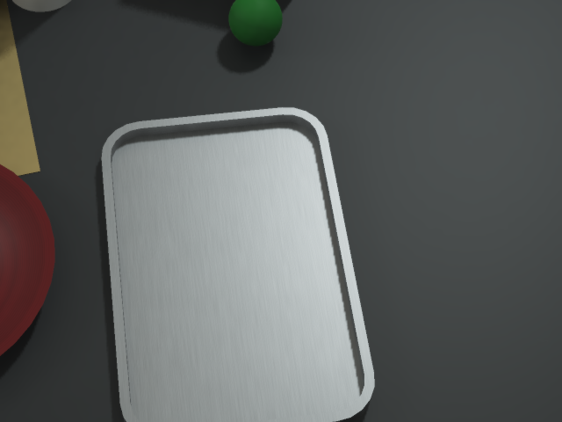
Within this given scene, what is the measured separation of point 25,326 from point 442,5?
17.13 inches

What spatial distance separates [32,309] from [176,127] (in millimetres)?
184

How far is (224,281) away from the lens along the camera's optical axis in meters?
0.845

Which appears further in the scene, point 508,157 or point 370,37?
point 370,37

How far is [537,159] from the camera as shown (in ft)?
2.990

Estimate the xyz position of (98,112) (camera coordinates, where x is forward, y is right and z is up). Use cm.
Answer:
(92.3, -14.1, 7.6)

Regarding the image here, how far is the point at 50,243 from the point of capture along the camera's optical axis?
2.754 feet

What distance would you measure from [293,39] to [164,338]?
0.284m

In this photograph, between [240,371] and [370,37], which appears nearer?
[240,371]

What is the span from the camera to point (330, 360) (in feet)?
2.675

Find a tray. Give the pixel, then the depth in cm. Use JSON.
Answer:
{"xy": [233, 272], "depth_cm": 84.9}

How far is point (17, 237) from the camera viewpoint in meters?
0.849

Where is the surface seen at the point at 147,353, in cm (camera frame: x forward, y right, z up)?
(81.4, -9.1, -9.7)

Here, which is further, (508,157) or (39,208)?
(508,157)

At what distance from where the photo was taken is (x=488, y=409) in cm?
80.3

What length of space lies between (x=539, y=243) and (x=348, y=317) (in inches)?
6.14

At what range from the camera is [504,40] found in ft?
3.191

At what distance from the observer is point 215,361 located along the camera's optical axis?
2.665 feet
